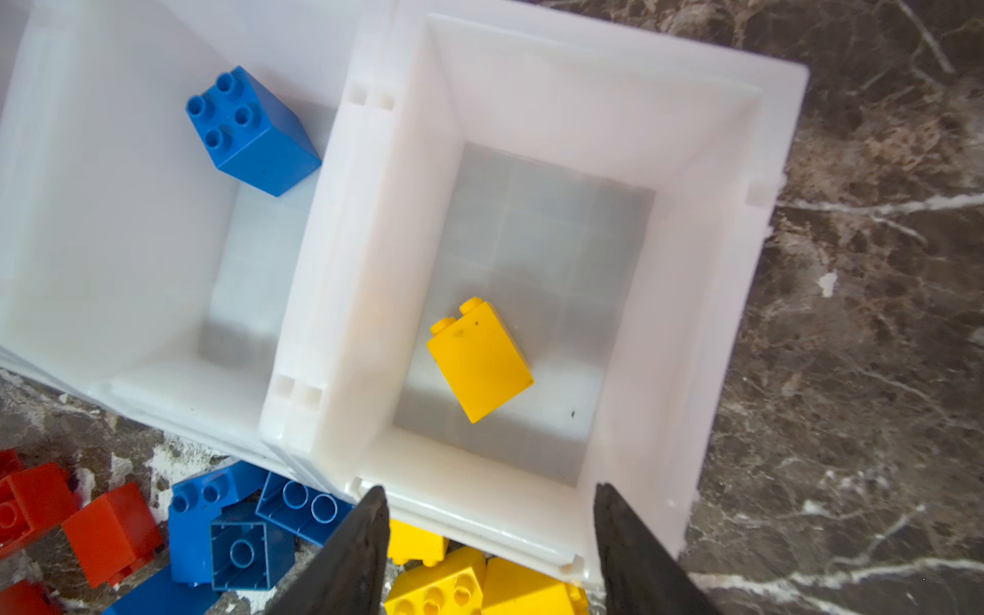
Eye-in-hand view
If I tell the robot to shift its gripper rightward in the camera frame, will that help it reach the blue lego located at (254, 137)? Answer in JSON. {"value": "no"}
Someone told to hand over the left one of the blue lego located at (254, 137) and the yellow lego located at (479, 360), as seen in this photo, gives the blue lego located at (254, 137). Was that wrong? Answer in JSON. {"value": "no"}
